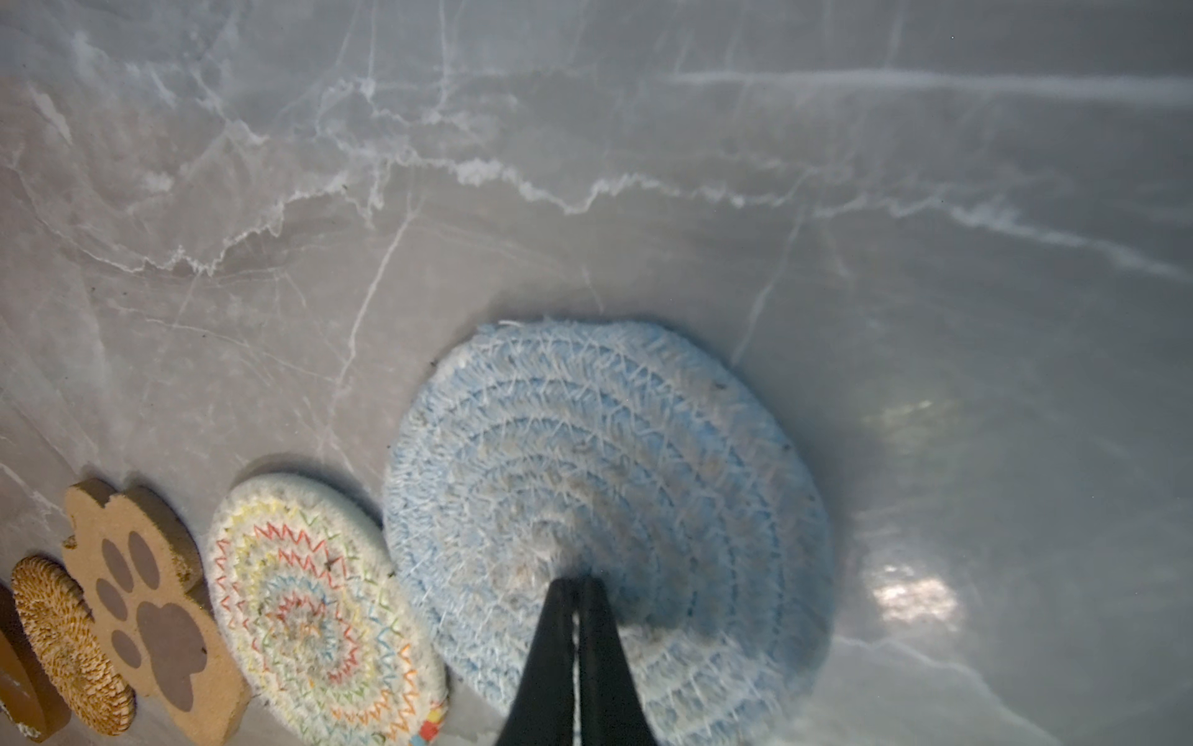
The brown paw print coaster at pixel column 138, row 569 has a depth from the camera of 18cm.
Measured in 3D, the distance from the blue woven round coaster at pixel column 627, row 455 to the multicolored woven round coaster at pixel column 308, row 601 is 12cm.
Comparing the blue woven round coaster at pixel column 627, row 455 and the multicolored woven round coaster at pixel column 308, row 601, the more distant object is the multicolored woven round coaster.
